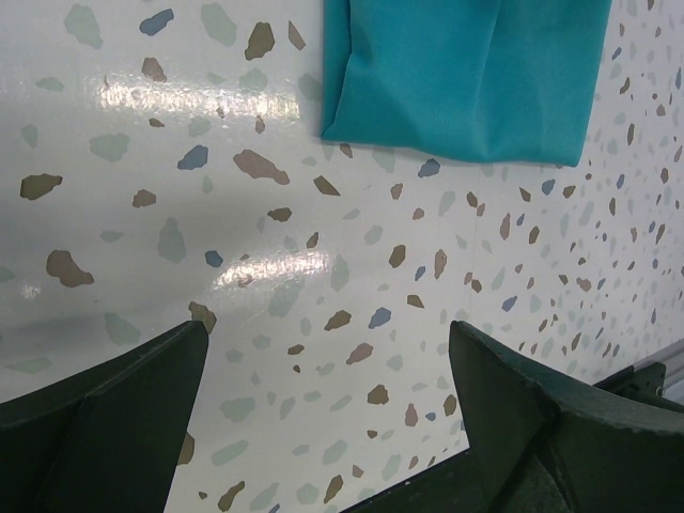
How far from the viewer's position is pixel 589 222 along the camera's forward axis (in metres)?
0.391

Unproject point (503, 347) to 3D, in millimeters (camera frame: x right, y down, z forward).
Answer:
(42, 24, 113)

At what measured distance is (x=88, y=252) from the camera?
178mm

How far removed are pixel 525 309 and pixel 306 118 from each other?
0.254m

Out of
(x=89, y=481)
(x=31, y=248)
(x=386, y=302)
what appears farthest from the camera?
(x=386, y=302)

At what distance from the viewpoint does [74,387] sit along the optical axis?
0.086 m

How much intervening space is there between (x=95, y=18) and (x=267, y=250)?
12.3cm

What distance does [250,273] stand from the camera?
0.722 ft

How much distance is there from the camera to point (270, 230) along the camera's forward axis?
222mm

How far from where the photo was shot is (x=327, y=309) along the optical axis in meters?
0.250

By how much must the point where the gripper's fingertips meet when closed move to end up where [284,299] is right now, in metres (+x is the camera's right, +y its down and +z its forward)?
(-0.028, -0.002, 0.086)

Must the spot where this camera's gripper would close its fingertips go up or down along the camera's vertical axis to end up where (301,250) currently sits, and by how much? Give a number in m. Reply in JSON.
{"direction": "up", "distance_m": 0.030}

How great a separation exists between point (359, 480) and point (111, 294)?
20.9 cm

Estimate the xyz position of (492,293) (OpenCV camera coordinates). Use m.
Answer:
(0.114, 0.027, 0.331)

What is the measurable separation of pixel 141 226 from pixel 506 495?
174mm

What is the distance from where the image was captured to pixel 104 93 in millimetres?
170

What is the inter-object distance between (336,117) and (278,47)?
0.143 ft

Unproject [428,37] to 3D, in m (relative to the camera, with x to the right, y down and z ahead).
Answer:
(0.042, -0.117, 0.217)

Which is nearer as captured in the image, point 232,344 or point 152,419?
point 152,419

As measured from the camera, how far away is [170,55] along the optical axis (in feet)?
0.592

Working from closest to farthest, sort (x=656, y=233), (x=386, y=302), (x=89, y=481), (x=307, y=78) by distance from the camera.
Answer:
(x=89, y=481) → (x=307, y=78) → (x=386, y=302) → (x=656, y=233)

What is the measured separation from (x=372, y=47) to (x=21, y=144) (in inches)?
6.16

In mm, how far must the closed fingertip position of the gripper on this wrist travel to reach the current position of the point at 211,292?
88

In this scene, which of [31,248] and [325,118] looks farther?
[325,118]

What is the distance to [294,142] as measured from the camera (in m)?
0.219

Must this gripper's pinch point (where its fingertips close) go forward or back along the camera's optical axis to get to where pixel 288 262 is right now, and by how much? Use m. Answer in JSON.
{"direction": "forward", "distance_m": 0.082}

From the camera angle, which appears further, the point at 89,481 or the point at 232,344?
the point at 232,344
